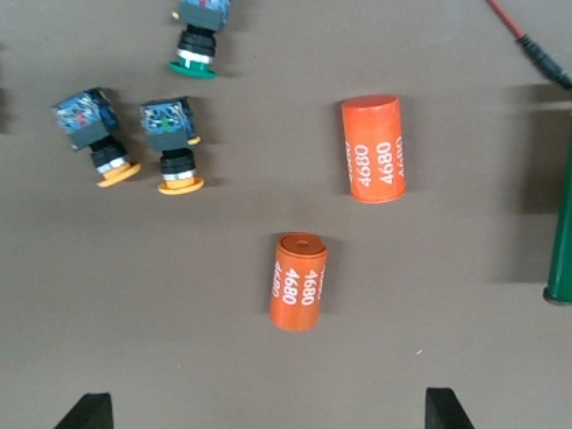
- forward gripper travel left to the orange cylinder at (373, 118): 26 cm.
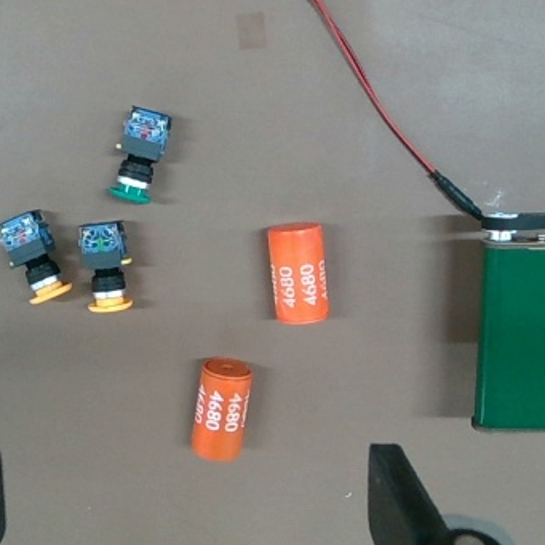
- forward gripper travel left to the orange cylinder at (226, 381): 36 cm.
